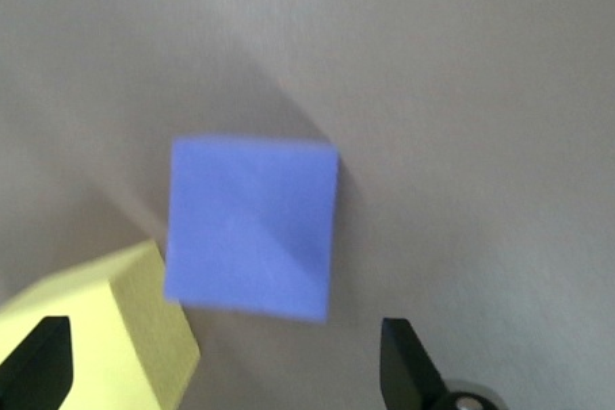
Taken left-right from the claw, the yellow block @ <133, 340> is located 0.037 m left.
Moving straight along its axis, the tool tip reaches the level of the yellow block @ <133, 340> after 0.030 m.
